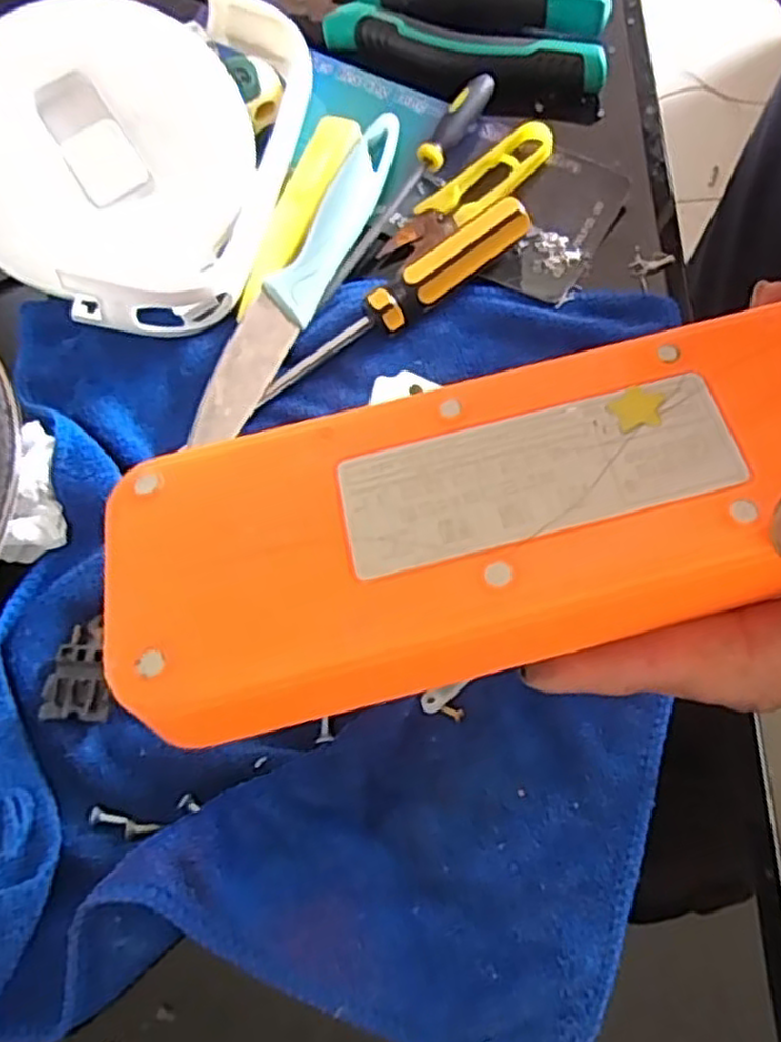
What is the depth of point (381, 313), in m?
0.298
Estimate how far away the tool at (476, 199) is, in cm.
33.7
